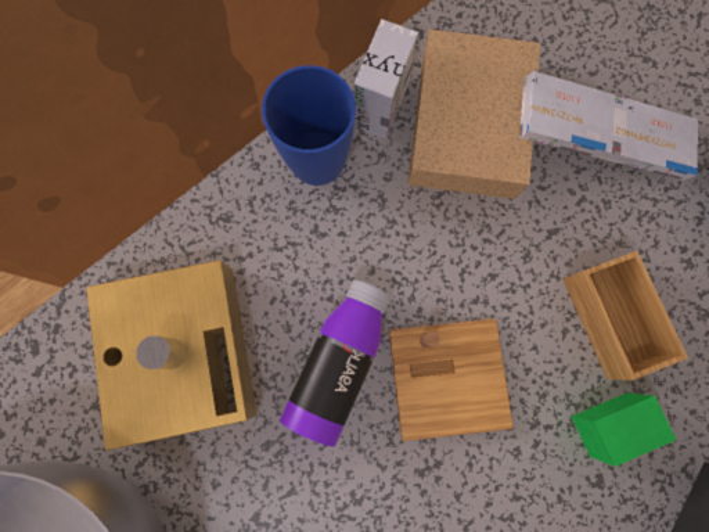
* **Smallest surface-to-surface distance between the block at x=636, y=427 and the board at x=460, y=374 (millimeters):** 45 millimeters
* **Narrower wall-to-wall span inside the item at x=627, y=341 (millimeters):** 35 millimeters
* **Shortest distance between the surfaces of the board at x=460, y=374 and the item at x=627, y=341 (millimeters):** 61 millimeters
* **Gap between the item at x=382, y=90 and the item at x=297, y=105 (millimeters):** 10 millimeters
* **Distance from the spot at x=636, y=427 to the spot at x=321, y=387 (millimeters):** 207 millimeters
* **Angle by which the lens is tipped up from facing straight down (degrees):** 11 degrees
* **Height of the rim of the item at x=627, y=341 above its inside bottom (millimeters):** 31 millimeters
